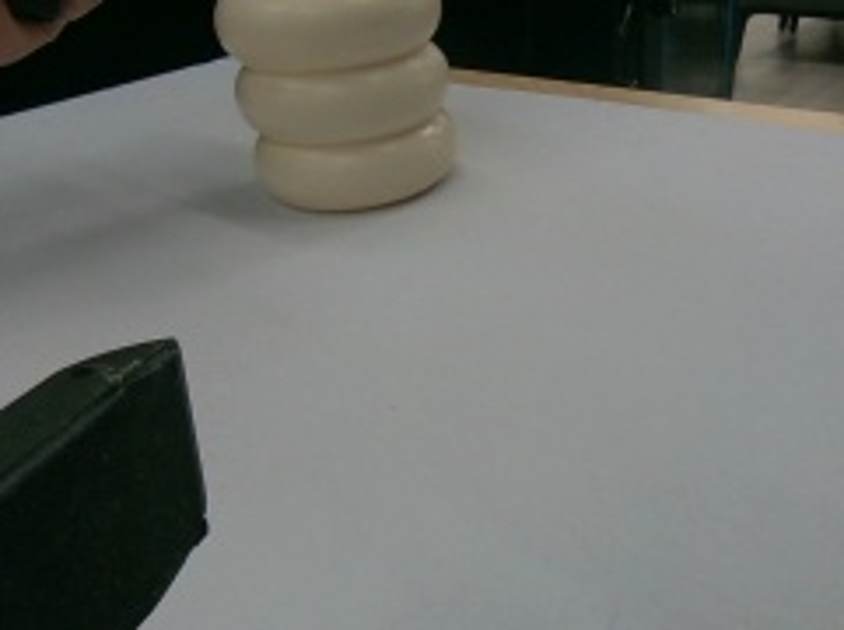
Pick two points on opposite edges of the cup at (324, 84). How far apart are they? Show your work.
Actual span ~ 9.6 cm
Opposite edges: (236, 94), (445, 72)
Span in the image = sqrt((445 - 236)**2 + (94 - 72)**2) = 210 px
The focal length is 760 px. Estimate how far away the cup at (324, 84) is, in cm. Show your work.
Depth = focal length * actual span / span in the image = 760 * 9.6 / 210 = 34.7 cm
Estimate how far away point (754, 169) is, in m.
0.377
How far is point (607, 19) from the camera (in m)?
1.542
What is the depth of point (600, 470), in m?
0.205
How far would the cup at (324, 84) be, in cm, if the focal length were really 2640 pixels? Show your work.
Depth = focal length * actual span / span in the image = 2640 * 9.6 / 210 = 120.7 cm
